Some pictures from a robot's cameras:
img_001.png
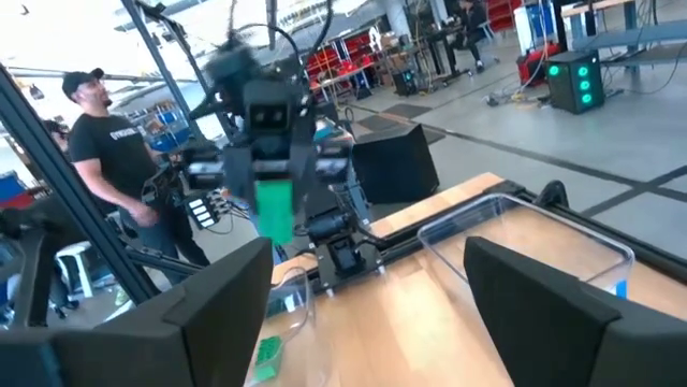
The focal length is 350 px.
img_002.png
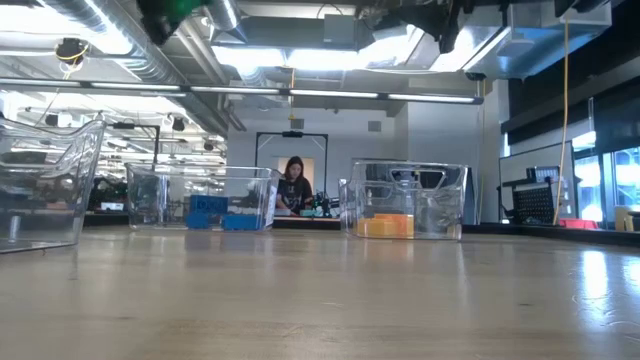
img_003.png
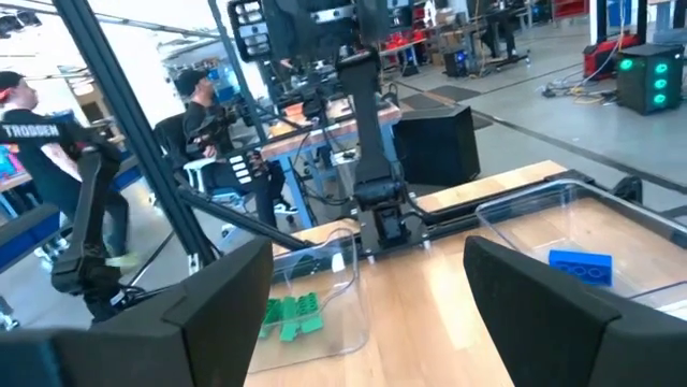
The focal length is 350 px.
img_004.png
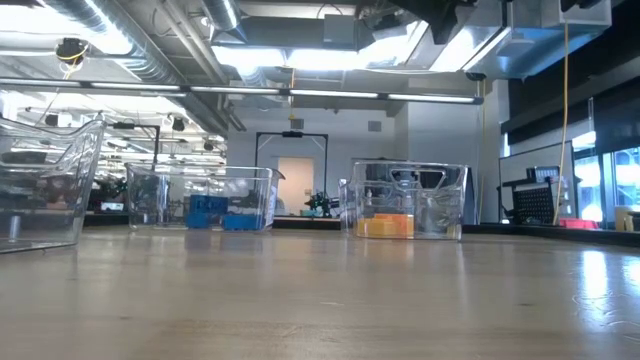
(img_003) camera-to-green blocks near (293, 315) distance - 55 cm
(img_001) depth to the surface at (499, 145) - 315 cm
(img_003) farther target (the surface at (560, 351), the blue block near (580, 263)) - the blue block near (580, 263)
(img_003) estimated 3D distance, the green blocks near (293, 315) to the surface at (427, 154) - 222 cm
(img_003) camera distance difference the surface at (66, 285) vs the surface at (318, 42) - 27 cm
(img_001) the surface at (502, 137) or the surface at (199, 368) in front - the surface at (199, 368)
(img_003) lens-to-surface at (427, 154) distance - 260 cm
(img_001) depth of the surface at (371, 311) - 57 cm
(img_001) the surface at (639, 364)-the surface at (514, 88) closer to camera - the surface at (639, 364)
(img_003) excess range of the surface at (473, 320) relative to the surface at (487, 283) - 36 cm
